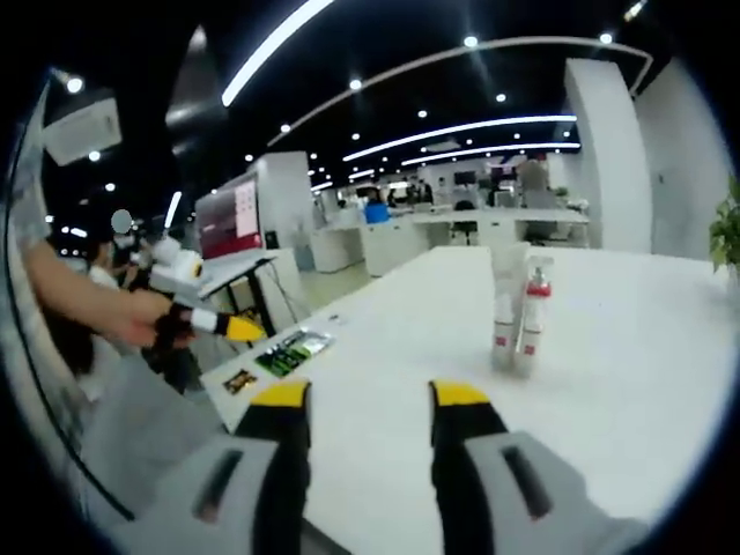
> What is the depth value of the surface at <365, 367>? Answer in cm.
Depth: 39.1 centimeters.
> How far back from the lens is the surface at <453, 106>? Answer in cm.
Depth: 349.2 centimeters.
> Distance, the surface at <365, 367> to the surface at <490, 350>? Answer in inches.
Roughly 8.5 inches in a straight line.
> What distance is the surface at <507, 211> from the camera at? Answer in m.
I'd estimate 2.751 meters.
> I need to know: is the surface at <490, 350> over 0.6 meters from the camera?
No
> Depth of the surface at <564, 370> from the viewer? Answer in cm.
The surface at <564, 370> sits about 25.6 centimeters away.
